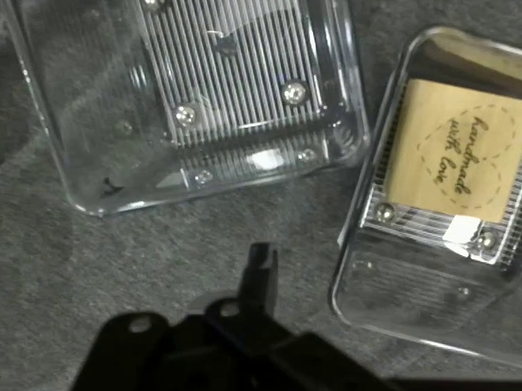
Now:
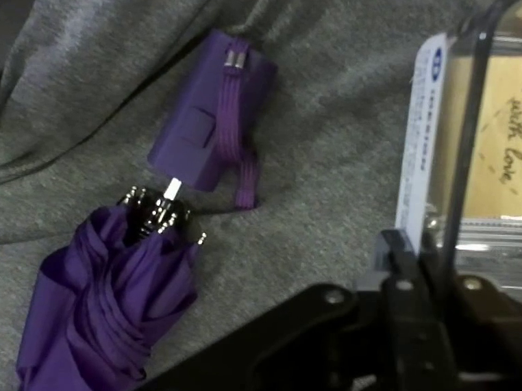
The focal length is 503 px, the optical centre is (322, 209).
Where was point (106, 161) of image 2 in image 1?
out of view
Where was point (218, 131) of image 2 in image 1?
out of view
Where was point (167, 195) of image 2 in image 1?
out of view
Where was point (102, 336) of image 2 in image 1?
out of view
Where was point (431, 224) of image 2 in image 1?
moved
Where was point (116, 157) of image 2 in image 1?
out of view
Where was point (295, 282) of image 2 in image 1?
[76, 250]
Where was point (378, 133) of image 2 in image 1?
[103, 48]
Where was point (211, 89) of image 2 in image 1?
out of view
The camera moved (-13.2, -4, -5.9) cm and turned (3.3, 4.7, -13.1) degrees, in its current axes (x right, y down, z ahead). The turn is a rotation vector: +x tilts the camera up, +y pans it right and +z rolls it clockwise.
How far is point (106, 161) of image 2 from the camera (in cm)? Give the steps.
In image 1: out of view, so can't triangulate
Depth by eye ≈ 27.8 cm
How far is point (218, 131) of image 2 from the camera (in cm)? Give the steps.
In image 1: out of view, so can't triangulate
Depth by eye ≈ 22.8 cm
